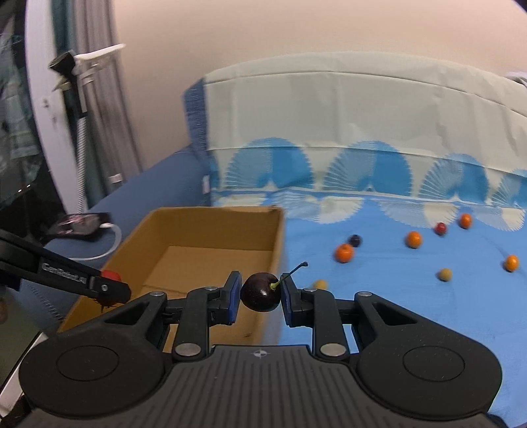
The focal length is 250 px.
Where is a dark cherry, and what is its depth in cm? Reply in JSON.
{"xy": [260, 292], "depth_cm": 13.0}
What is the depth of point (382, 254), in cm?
48.2
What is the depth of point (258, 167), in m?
0.727
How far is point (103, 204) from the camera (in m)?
0.496
